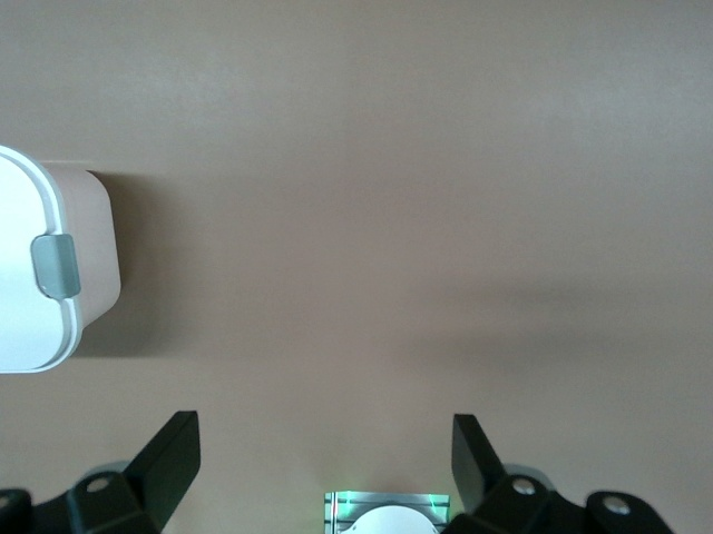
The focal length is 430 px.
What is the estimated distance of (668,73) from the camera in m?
0.526

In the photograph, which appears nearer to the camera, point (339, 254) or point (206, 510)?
point (339, 254)

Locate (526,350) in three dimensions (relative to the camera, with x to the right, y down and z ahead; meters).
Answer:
(0.237, 0.117, 0.610)

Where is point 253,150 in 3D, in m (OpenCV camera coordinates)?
(-0.135, -0.151, 0.550)

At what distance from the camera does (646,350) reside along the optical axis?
1.997ft

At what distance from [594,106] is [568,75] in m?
0.051

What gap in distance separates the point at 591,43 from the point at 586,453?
572 mm

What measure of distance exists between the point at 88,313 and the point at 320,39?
42.5 centimetres

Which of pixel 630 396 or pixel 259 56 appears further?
pixel 630 396

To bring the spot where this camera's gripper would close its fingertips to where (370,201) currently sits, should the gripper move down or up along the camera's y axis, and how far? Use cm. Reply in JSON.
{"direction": "up", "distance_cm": 14.7}

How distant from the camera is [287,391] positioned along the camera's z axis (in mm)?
626

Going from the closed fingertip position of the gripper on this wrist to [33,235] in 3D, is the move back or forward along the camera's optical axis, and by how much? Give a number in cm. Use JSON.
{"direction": "forward", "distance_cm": 25.5}

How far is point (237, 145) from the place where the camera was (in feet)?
1.801

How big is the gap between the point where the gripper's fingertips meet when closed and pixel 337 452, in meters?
0.532

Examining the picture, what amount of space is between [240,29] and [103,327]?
441 millimetres

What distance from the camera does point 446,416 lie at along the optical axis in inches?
24.96

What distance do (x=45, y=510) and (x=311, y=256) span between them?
19.03 inches

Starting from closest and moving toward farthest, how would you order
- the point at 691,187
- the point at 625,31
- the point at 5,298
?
the point at 5,298 < the point at 625,31 < the point at 691,187

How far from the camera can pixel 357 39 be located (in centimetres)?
52.0

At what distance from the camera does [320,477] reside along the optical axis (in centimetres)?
65.9

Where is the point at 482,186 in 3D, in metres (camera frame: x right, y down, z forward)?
(0.161, -0.107, 0.559)

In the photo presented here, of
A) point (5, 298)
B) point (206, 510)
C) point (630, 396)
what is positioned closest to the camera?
point (5, 298)

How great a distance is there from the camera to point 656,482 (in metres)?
0.656

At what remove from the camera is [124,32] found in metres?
0.519

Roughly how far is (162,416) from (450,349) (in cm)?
43.6

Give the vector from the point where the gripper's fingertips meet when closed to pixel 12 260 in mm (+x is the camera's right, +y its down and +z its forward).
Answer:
(-333, -68, 260)

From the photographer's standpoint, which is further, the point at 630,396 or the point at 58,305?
the point at 630,396
